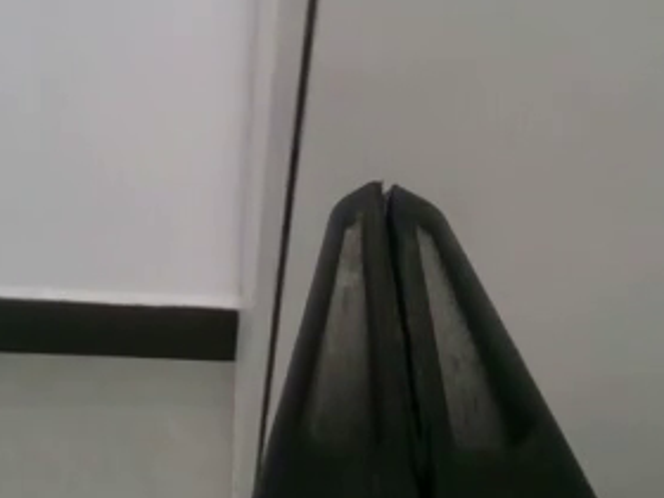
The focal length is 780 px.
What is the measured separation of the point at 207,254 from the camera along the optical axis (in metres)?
0.670

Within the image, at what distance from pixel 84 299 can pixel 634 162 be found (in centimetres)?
52.8

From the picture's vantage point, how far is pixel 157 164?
606 mm

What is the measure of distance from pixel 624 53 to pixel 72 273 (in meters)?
0.536

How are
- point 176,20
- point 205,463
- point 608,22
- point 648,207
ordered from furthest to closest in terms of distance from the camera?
point 205,463 > point 176,20 > point 648,207 > point 608,22

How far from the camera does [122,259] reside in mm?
667

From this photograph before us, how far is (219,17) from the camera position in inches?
20.80

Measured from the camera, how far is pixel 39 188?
613mm

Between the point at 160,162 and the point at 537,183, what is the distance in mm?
383

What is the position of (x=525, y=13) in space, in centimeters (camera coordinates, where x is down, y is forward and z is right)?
(-7.3, 24.0, 5.9)

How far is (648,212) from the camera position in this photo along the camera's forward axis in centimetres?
30.5

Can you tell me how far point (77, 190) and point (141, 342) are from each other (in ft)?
0.554

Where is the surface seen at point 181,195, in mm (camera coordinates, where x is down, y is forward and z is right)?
(-43, 627, -123)

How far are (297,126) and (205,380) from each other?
0.507 metres

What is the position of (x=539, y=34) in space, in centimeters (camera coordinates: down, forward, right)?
(-6.8, 24.6, 6.5)

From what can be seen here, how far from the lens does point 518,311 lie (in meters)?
0.335

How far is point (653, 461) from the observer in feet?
1.441

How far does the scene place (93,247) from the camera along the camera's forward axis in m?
0.657

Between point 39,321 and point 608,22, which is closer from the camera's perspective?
point 608,22

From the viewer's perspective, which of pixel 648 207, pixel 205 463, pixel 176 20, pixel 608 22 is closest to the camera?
pixel 608 22

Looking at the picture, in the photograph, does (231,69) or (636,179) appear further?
(231,69)

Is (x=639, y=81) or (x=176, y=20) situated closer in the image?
(x=639, y=81)

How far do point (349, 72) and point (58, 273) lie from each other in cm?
49.9
